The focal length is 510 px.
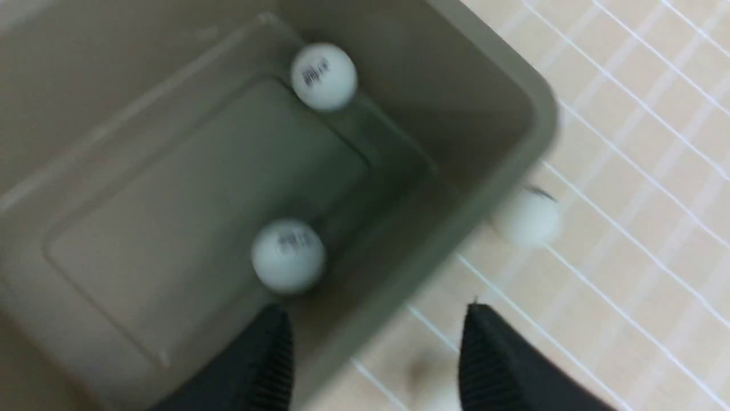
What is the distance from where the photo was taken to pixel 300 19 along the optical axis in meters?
0.35

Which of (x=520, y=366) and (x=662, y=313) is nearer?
(x=520, y=366)

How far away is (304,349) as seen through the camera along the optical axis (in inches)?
9.88

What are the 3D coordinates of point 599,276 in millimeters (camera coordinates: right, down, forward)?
(155, 43, 347)

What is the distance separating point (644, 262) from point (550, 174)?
8.7 cm

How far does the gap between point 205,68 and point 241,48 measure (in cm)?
2.9

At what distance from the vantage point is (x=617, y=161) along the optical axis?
0.38 m

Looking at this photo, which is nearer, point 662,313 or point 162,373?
point 162,373

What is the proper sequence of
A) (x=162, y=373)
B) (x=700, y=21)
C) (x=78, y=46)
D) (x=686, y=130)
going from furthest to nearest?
(x=700, y=21) → (x=686, y=130) → (x=162, y=373) → (x=78, y=46)

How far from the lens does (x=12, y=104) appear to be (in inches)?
9.01

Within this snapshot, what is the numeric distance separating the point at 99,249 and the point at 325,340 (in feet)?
0.48

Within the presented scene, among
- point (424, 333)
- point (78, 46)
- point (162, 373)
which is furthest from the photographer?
point (424, 333)

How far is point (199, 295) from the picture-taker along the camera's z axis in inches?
11.57

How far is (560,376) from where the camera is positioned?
0.275ft

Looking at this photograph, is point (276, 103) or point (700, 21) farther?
point (700, 21)

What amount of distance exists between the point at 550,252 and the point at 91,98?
289 mm

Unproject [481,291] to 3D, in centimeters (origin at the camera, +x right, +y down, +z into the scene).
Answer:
(7.2, 5.1, 32.8)

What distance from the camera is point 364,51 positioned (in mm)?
329

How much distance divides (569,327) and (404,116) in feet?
0.57

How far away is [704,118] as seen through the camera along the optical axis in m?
0.40

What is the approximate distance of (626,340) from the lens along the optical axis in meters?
0.34

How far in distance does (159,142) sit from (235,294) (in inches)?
4.13

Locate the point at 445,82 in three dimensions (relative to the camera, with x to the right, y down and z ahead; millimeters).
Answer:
(45, -76, 301)
